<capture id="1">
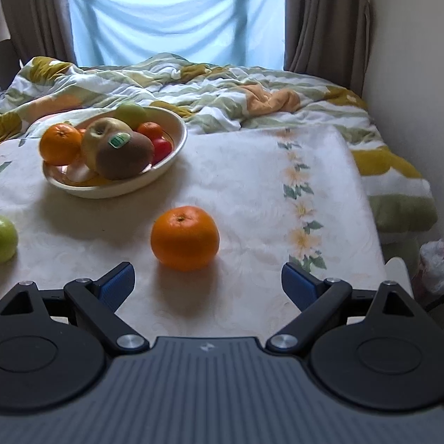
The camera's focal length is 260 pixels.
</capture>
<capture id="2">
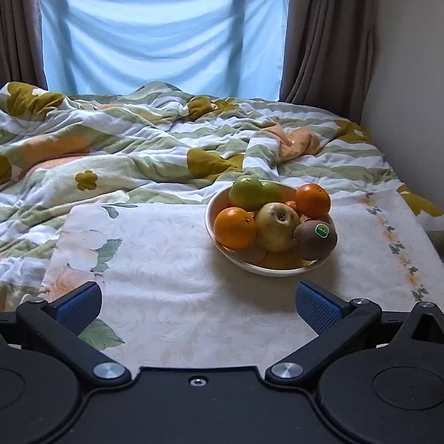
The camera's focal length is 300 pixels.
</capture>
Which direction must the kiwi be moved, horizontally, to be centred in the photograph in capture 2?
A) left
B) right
A
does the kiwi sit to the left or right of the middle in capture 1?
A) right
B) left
B
